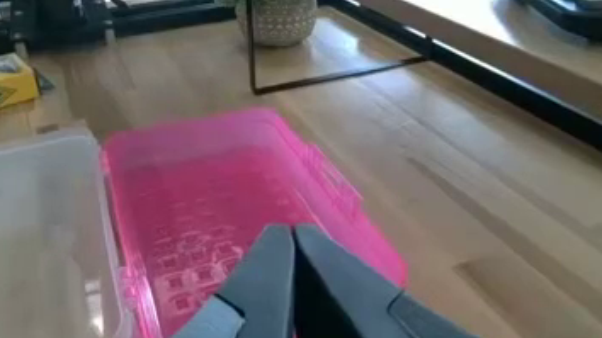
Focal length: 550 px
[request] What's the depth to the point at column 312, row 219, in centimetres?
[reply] 35.8
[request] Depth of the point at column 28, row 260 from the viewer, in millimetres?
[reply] 321
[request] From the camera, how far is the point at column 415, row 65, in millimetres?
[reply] 592
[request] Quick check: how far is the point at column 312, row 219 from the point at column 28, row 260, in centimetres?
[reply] 17.6
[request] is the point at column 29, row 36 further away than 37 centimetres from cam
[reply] Yes.
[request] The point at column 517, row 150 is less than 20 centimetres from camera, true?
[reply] No.
